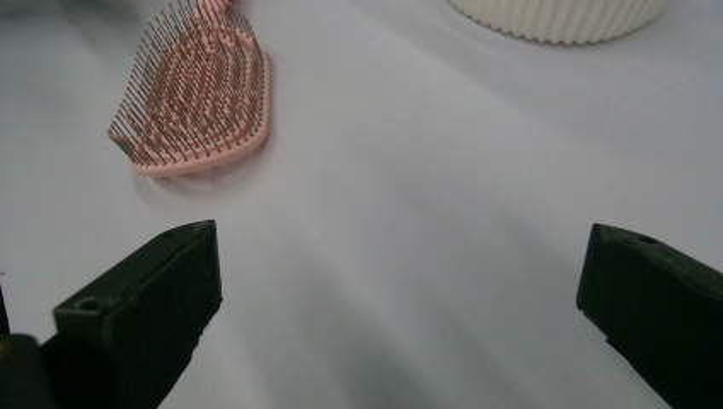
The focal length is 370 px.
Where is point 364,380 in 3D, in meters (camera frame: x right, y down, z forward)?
(0.001, 0.061, 0.127)

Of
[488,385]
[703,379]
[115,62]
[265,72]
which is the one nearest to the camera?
[703,379]

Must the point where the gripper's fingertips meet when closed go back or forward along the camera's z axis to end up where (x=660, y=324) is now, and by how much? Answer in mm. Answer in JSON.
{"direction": "back", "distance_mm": 43}

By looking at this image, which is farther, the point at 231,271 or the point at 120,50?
the point at 120,50

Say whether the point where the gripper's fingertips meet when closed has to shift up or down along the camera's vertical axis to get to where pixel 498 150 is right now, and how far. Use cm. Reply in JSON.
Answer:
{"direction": "up", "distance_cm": 3.2}

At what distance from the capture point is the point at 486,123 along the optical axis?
0.188 meters

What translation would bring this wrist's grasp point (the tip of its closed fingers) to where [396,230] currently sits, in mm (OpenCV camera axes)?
(6, 5, 46)

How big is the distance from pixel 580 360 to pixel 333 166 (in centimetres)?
12.7

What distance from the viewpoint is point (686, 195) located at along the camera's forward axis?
155mm

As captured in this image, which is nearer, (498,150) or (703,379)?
(703,379)

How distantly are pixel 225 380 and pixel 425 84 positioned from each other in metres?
0.174

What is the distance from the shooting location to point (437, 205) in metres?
0.164

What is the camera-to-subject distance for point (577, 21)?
0.653ft

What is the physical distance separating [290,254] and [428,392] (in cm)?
7.5

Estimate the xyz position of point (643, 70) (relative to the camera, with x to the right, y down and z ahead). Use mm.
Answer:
(152, -72, 198)

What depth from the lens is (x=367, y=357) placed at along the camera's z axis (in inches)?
5.18

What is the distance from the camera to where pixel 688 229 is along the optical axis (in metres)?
0.146

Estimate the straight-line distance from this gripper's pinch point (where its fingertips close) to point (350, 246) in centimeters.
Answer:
4.8

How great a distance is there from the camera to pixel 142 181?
0.189 meters

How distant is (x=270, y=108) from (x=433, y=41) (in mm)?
109

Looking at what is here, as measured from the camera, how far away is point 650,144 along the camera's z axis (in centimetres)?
17.1

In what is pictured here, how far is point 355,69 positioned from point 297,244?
11.9 cm

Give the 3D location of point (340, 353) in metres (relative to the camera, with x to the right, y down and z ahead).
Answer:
(-0.007, 0.054, 0.133)

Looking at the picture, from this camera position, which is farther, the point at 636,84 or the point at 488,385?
the point at 636,84

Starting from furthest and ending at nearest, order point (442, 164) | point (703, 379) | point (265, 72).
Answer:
point (265, 72) > point (442, 164) > point (703, 379)

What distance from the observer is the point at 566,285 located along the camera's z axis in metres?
0.138

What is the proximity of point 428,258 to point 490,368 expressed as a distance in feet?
0.149
